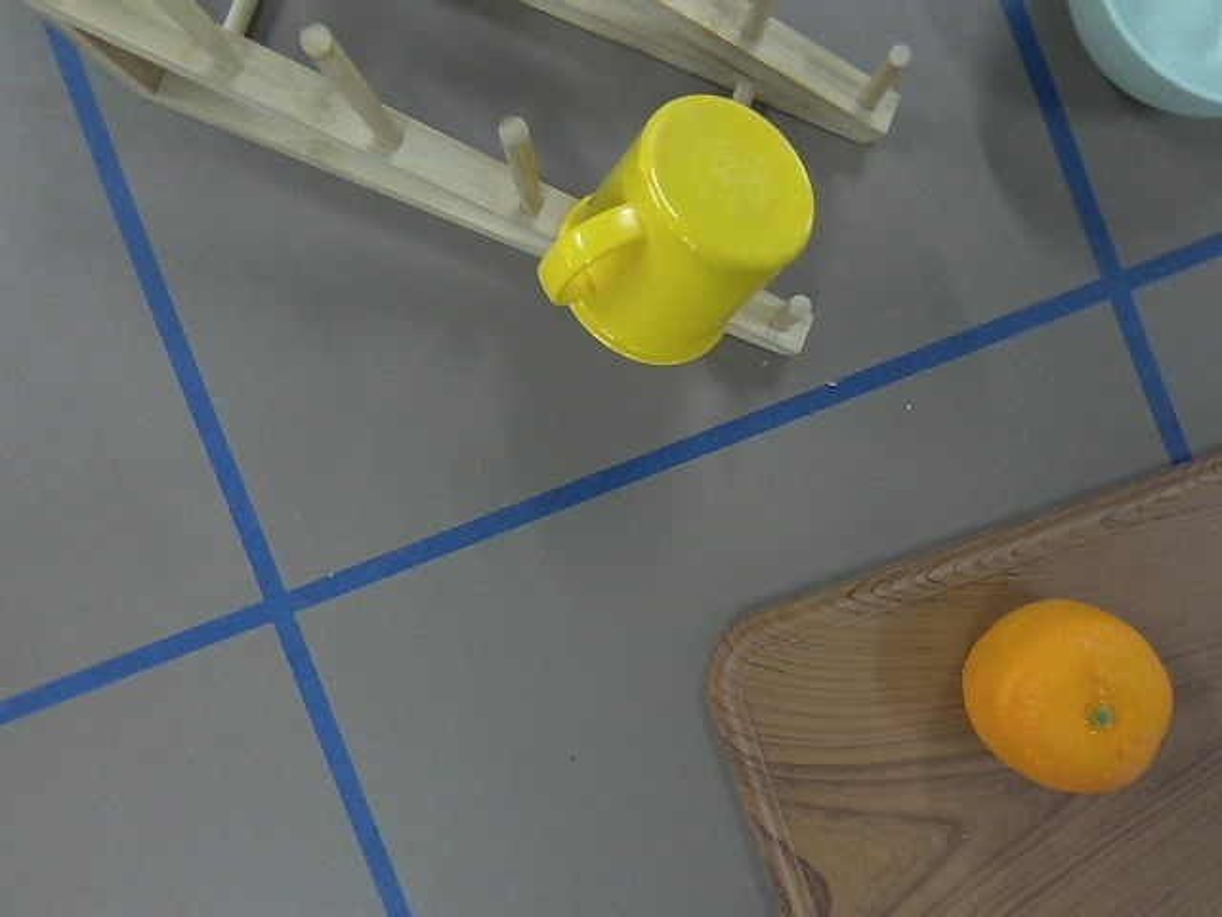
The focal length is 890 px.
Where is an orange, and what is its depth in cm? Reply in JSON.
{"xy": [1068, 696], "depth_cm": 32.9}
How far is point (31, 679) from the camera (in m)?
0.388
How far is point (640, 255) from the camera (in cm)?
29.1
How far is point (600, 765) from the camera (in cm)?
39.4
